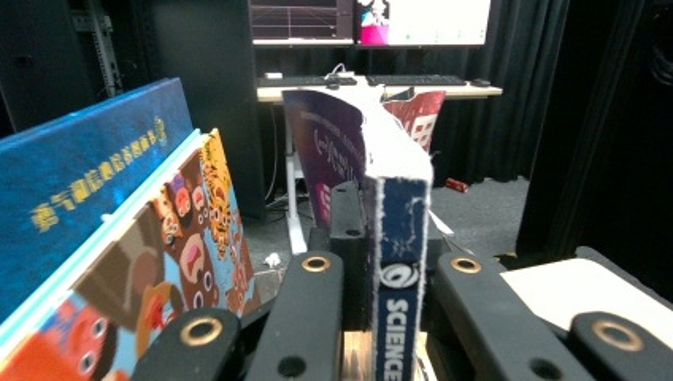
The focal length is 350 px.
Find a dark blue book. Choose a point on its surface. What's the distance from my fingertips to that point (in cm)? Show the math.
Where the fingertips would meet: at (366, 214), depth ≈ 11.4 cm
Dark blue book: at (88, 207), depth ≈ 12.2 cm
Forward = object depth - fingertip depth = 12.2 - 11.4 = 0.8 cm
Right of the fingertips ≈ -9.9 cm
Down from the fingertips ≈ -0.2 cm
Total distance = √(forward² + right² + down²) = √(0.8² + (-9.9)² + (-0.2)²) = 9.9 cm
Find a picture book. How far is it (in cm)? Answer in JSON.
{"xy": [178, 262], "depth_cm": 16.2}
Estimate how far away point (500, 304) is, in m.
0.061
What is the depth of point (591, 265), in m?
0.521
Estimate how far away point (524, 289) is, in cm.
47.5
